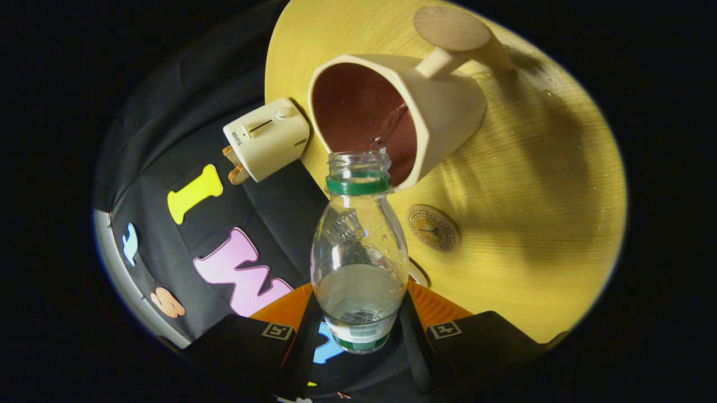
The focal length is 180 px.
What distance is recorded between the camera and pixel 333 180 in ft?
0.280

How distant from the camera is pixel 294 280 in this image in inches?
22.58

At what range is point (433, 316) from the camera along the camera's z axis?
0.080m

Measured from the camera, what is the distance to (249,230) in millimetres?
563

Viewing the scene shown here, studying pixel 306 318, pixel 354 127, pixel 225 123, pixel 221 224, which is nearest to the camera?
pixel 306 318

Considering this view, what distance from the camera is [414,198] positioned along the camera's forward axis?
27.0 centimetres

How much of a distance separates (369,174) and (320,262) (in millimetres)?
58

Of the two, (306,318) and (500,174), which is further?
(500,174)

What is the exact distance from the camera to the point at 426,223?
0.879 feet

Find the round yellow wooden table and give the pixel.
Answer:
(532, 196)

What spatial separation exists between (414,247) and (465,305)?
23.1cm

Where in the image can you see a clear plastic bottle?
[358, 268]

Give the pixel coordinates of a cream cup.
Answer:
(403,112)

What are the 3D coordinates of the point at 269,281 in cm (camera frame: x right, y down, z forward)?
(-33.7, 29.6, 54.6)

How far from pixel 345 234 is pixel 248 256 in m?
0.634

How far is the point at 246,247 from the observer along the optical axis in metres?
0.547

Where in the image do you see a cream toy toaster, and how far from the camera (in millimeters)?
(268,137), 289 millimeters

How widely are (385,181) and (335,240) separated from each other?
41 millimetres

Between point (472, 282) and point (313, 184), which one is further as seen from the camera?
point (313, 184)

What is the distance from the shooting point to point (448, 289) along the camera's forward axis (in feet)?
1.164

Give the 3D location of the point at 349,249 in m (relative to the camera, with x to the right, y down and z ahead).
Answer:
(-0.007, 0.022, 0.087)

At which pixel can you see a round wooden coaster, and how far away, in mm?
[434,228], 260 mm
